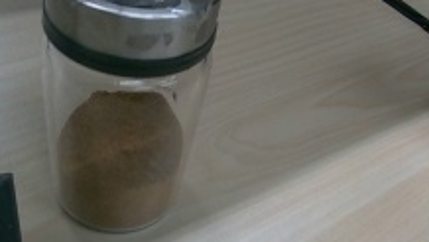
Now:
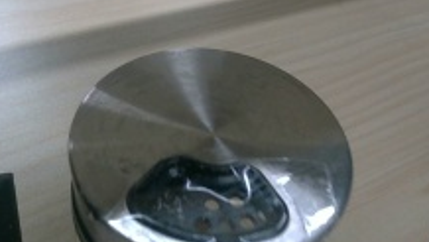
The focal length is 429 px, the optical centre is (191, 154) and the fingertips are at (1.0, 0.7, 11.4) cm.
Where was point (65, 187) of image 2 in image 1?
[29, 96]
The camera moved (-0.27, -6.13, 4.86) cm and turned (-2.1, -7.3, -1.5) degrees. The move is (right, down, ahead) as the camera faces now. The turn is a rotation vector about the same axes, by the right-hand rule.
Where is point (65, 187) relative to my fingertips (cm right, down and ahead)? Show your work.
Match in image 1: (29, 96)
Lens distortion: small
Corrected for the turn = (29, 96) rotated by (2.1, 7.3, 1.5) degrees = (90, 79)
Disparity in y = 79 - 187 = -108 px
Pixels from centre = 79 - 154 = -75 px
Depth = (focal length × move down - pixels from centre × move ahead) / disparity = (429 × (-6.13) - (-75) × 4.86) / (-108) = (-2629.77 - (-364.5)) / (-108) = -2265.27 / (-108) = 21.0 cm
Right of the camera = (x - centre x) × depth / focal length = (65 - 191) × 21.0 / 429 = -6.2 cm
Down from the camera = (y - centre y) × depth / focal length = (187 - 154) × 21.0 / 429 = 1.6 cm
From the fingertips = (right, down, depth) - fingertips = (-6.2, 1.6, 21.0) - (1.0, 0.7, 11.4) = (-7.2, 0.9, 9.6) cm
Would the fingertips close on that exact spot? no
